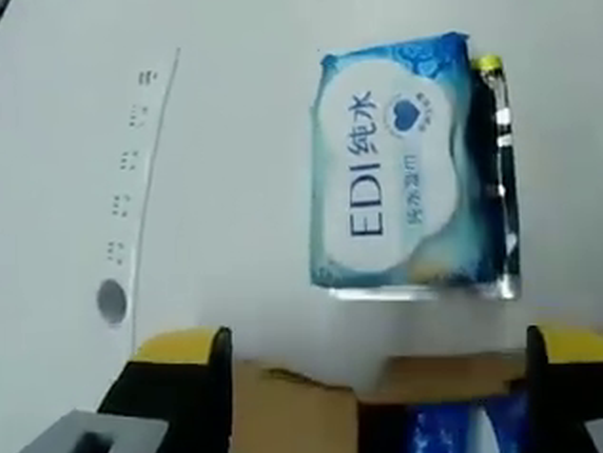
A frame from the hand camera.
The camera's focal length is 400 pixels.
sensor-to-blue-and-white wipes pack at (400,166) distance - 7.3 inches
the thin dark tray at (503,172) depth value - 8.8 inches
the blue-and-white wipes pack at (400,166) ↔ the thin dark tray at (503,172) distance - 3.4 inches
camera-to-point (82,2) distance - 17.6 inches
point (533,233) observed depth - 8.5 inches
straight-line distance point (404,351) to point (82,2) - 22.6 inches
farther one between point (183,29) and point (453,2) - point (183,29)
